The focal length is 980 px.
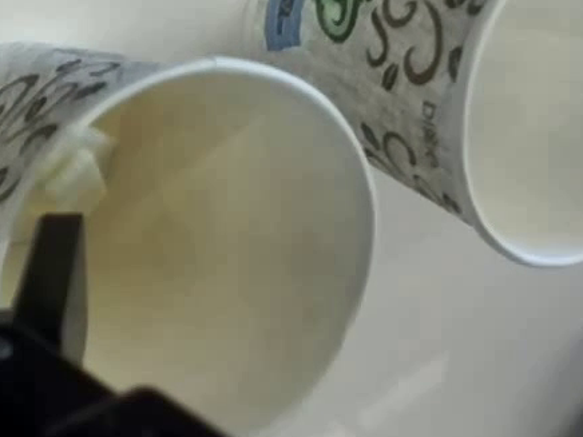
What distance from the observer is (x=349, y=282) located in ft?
0.721

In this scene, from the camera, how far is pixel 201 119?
0.239m

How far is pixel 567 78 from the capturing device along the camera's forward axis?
0.295m

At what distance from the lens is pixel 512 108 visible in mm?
303

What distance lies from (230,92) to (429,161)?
58 mm

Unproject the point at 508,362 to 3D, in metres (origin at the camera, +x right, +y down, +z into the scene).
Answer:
(0.093, 0.061, 0.449)

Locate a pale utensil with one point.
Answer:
(72, 170)

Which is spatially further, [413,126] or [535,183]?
[535,183]

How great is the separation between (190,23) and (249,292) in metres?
0.103

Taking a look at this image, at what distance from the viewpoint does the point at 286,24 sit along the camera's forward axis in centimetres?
28.9

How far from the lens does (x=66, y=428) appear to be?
9.4cm

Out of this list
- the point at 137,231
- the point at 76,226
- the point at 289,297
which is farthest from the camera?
the point at 137,231

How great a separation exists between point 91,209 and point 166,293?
0.043 metres

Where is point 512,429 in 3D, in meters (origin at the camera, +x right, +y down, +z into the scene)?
(0.097, 0.093, 0.466)

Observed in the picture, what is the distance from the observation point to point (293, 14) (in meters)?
0.287

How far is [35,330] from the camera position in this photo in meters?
0.122

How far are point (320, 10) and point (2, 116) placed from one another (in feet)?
0.352

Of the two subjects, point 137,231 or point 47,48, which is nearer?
point 47,48
